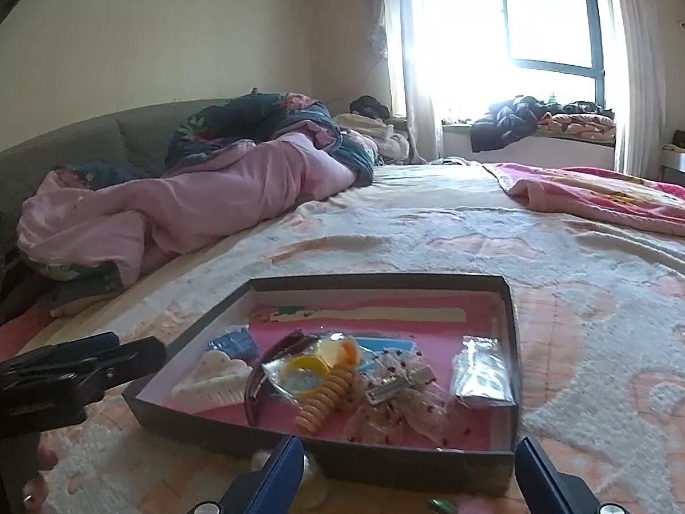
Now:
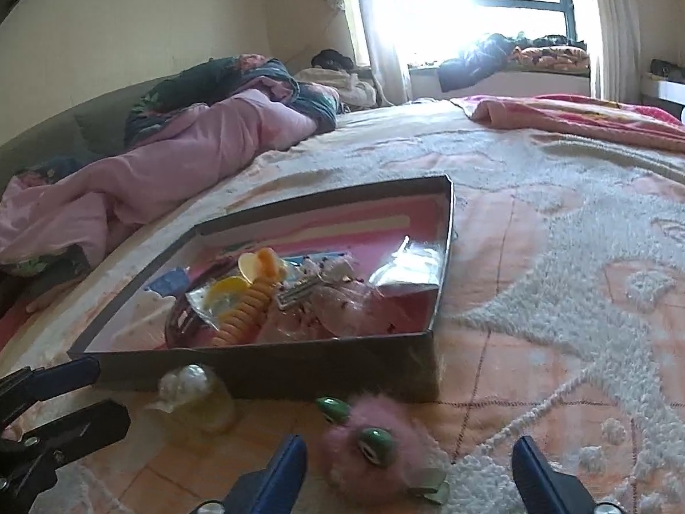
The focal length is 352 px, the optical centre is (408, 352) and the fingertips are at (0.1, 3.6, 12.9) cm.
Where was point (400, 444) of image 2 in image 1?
out of view
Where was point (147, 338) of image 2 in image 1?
[216, 400]
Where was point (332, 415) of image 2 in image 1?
out of view
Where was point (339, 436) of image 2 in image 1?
out of view
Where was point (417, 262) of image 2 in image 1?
[488, 373]
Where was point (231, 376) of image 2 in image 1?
[339, 468]
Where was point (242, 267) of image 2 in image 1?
[323, 351]
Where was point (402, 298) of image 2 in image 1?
[481, 409]
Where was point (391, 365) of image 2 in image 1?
[480, 472]
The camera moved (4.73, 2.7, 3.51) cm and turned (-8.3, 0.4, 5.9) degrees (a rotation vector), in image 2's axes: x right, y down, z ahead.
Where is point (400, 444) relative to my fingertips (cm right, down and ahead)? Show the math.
Match in image 1: out of view, so can't triangulate
Depth by eye ≈ 11.3 cm
Right of the camera = (x - centre x) × depth / focal length = (400 - 408) × 11.3 / 352 = -0.3 cm
Down from the camera = (y - centre y) × depth / focal length = (444 - 352) × 11.3 / 352 = 3.0 cm
Offset = (right, down, depth) - fingertips = (-0.3, 3.0, 11.3) - (0.1, 3.6, 12.9) = (-0.4, -0.6, -1.6) cm
Between the fingers? maybe
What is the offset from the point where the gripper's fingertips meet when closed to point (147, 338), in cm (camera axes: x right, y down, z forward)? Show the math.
Match in image 1: (216, 400)
Lens distortion: too large to triangulate
Depth by eye ≈ 21.4 cm
Right of the camera ≈ -19.9 cm
Down from the camera ≈ -1.1 cm
Offset = (right, down, depth) - fingertips = (-19.9, -1.1, 21.4) - (0.1, 3.6, 12.9) = (-20.0, -4.7, 8.5) cm
Between the fingers? no
